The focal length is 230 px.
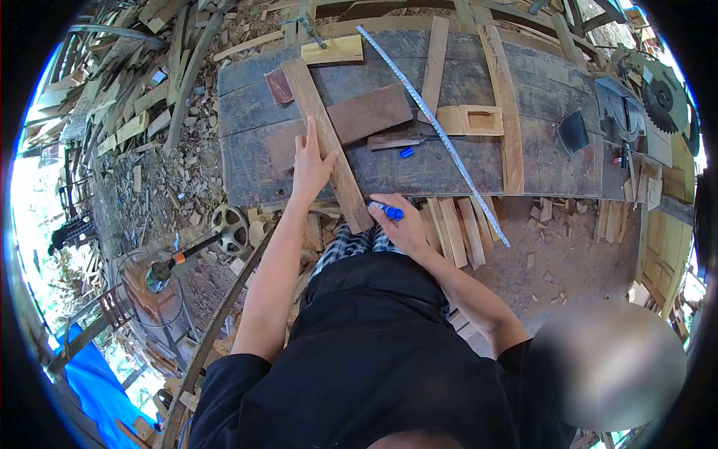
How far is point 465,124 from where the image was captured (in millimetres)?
407

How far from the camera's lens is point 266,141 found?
0.473 m

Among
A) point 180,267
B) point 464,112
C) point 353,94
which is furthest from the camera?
point 180,267

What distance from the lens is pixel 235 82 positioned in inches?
18.56

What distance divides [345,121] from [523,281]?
160.2 centimetres

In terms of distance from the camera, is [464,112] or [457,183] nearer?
[464,112]

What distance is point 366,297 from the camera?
1.046 ft

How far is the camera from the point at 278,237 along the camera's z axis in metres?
0.334

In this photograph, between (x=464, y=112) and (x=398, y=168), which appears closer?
(x=464, y=112)

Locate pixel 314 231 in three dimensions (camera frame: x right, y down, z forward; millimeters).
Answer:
(-271, 34, 1299)

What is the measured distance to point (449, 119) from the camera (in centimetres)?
42.7

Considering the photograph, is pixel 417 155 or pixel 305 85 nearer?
pixel 305 85

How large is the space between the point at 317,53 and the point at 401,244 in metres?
0.469

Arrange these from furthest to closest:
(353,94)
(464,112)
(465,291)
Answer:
1. (353,94)
2. (464,112)
3. (465,291)

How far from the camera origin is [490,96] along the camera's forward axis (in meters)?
0.416

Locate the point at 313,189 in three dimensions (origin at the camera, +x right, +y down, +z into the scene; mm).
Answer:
(-80, -60, 375)

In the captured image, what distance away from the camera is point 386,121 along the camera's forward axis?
1.417ft

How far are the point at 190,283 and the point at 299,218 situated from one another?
2.203 m

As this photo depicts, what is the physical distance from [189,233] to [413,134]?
1.981 meters

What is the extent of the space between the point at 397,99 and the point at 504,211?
111.5 cm

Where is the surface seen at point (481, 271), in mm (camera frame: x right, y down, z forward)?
(771, 297, 1319)

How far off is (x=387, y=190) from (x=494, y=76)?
0.387 meters

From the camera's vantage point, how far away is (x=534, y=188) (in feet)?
1.525
